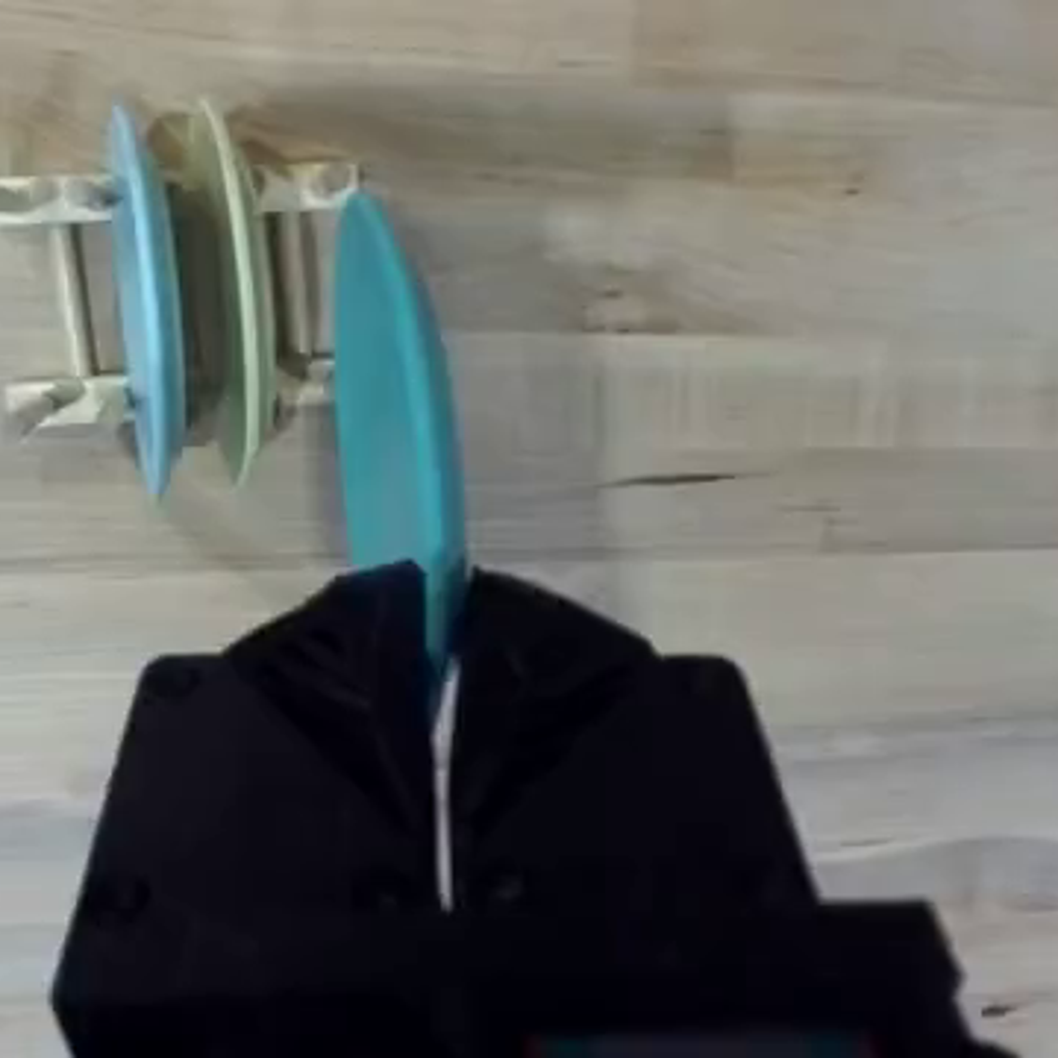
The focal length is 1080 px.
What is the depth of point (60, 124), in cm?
36.5
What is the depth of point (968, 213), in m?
0.430
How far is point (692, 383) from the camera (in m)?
0.426
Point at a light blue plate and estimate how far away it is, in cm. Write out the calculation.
Pixel: (139, 216)
Endpoints: (127, 108), (168, 479)
Size in pixels = sqrt((168 - 127)^2 + (479 - 108)^2) = 373 px
Physical size ≈ 10.0 cm
Distance from the camera = focal length * physical size / size in pixels = 1080 * 10.0 / 373 = 29.0 cm
